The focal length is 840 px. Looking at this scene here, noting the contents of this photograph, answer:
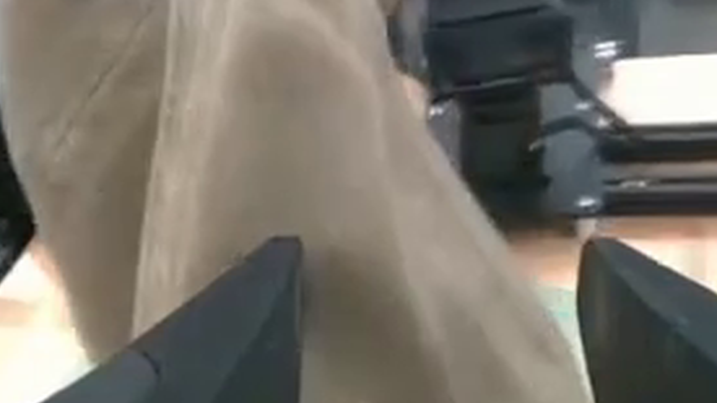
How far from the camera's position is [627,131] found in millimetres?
571

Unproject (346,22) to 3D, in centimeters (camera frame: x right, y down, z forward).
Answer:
(-0.2, -2.5, 11.7)

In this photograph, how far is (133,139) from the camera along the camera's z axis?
13.3cm

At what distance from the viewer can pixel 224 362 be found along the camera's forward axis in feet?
0.23

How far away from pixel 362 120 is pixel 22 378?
477 millimetres

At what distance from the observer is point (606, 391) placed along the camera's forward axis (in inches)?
3.82

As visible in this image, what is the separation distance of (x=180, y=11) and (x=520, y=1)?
0.38m

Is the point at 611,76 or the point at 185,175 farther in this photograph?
the point at 611,76

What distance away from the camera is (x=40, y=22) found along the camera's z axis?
13.2cm

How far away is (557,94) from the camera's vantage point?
1.861ft

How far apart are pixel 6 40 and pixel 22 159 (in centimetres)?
2.0

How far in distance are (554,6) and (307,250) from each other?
15.36 inches

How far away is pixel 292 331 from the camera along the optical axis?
0.09 metres

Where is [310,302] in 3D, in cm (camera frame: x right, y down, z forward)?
(-0.7, 1.4, 11.8)

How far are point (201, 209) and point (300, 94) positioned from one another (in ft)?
0.07

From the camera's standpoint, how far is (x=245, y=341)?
75mm

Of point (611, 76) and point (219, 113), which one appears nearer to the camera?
point (219, 113)

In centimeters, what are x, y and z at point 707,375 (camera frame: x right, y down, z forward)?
(3.0, 1.5, 7.4)

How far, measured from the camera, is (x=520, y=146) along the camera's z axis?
1.718 ft

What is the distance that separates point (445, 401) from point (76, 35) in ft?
0.26

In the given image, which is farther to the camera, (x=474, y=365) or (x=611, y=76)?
(x=611, y=76)
